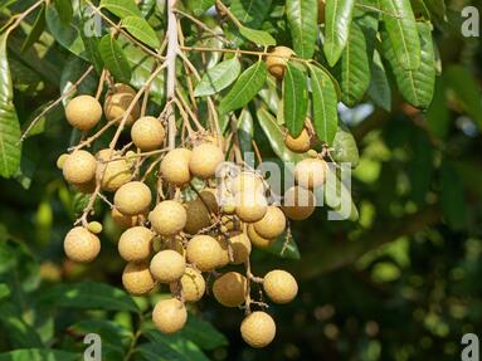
Estimate how far from the lens the longan fruit at (121, 105) is.
~991 millimetres
Estimate how far from the lens the green leaf at (89, 297) is.
~1341 millimetres
Estimate how far from the lens the ripe longan fruit at (112, 170) is.
~943 millimetres
Estimate how far from the lens the point at (423, 156) is.
~1680 millimetres
